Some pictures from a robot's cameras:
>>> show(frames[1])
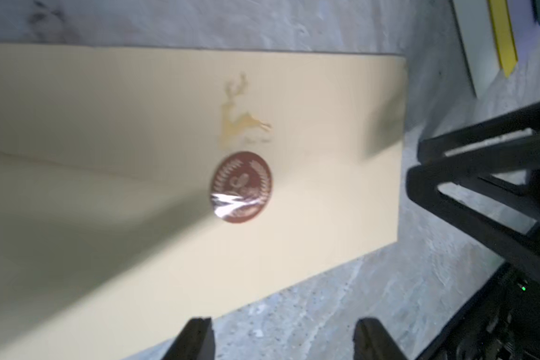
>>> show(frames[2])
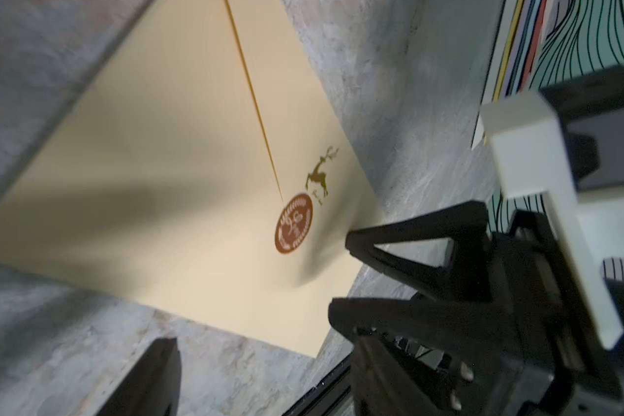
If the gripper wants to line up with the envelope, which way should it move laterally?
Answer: left
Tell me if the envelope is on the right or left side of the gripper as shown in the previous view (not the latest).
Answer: left
